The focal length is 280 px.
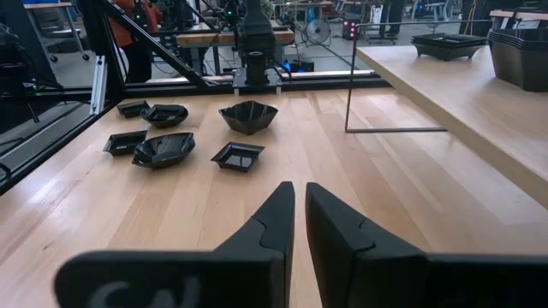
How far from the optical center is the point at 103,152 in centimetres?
49.0

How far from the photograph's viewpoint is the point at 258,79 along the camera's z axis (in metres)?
0.715

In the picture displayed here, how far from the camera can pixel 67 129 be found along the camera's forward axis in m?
0.563

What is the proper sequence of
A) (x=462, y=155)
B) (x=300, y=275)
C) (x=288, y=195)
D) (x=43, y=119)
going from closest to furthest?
(x=288, y=195), (x=300, y=275), (x=462, y=155), (x=43, y=119)

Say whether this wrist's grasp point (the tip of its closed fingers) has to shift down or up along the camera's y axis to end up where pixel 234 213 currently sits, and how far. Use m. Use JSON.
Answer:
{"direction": "down", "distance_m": 0.053}

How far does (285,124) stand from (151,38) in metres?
0.423

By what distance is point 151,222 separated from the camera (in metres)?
0.333

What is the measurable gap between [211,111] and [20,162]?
0.351m

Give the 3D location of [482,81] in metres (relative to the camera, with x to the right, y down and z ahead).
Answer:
(0.258, -0.091, 0.340)

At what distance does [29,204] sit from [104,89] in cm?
37.5

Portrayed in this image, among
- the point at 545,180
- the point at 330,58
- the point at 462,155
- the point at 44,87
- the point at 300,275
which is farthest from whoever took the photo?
the point at 330,58

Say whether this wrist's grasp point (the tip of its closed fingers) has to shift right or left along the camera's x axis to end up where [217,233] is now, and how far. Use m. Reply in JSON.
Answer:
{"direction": "left", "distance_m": 0.074}

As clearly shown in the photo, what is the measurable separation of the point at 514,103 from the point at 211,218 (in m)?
0.341

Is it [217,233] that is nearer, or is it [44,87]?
[217,233]

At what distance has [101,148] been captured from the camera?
1.653 ft

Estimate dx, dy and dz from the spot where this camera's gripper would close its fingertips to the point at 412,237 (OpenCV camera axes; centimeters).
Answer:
(14.0, 7.0, 19.1)

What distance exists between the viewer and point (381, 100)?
0.664m

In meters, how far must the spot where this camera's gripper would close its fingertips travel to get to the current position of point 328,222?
0.032

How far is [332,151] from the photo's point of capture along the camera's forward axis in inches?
18.46

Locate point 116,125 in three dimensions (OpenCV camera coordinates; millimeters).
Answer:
(-334, -65, 587)

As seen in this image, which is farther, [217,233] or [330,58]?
[330,58]

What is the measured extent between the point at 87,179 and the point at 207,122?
244 mm

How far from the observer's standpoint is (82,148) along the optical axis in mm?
506

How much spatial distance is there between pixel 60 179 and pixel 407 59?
0.578 m

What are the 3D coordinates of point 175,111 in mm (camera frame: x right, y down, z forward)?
(-205, -93, 585)

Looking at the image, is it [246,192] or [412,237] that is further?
[246,192]

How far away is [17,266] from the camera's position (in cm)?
28.3
